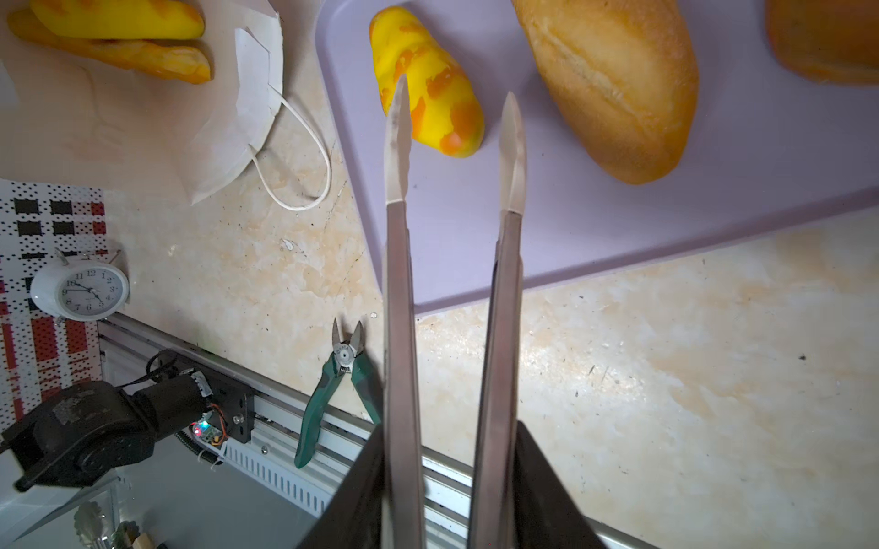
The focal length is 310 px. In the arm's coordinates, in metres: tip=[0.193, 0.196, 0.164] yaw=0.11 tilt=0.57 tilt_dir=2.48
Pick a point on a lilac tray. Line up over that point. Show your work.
Lilac tray: at (779, 164)
Spot straight below the gripper: (441, 444)
Error right in the image ≈ 0.135 m
Error up in the image ≈ 0.099 m
Image right, in the arm's axes = (cos(yaw), sin(yaw)) = (cos(0.11), sin(0.11)) = (0.994, 0.110)
Image up, in the arm's axes = (-sin(yaw), cos(yaw)) = (-0.110, 0.994)
Move = error right · image right + error up · image up = 0.135 · (0.994, 0.110) + 0.099 · (-0.110, 0.994) = (0.123, 0.113) m
Target = tip + move = (0.193, 0.196) + (0.123, 0.113) = (0.316, 0.309) m
Length of the move = √(0.123² + 0.113²) = 0.167 m
Lined up to begin with (within 0.02 m)? 0.167 ≥ 0.02, so no
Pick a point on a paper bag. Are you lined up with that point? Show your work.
Paper bag: at (102, 143)
Spot straight below the gripper: (441, 444)
Error right in the image ≈ -0.366 m
Error up in the image ≈ 0.142 m
Image right, in the arm's axes = (cos(yaw), sin(yaw)) = (cos(0.11), sin(0.11)) = (0.994, 0.110)
Image up, in the arm's axes = (-sin(yaw), cos(yaw)) = (-0.110, 0.994)
Move = error right · image right + error up · image up = -0.366 · (0.994, 0.110) + 0.142 · (-0.110, 0.994) = (-0.379, 0.101) m
Target = tip + move = (0.193, 0.196) + (-0.379, 0.101) = (-0.186, 0.297) m
Length of the move = √((-0.379)² + 0.101²) = 0.392 m
Lined up (within 0.02 m)? 0.392 ≥ 0.02, so no
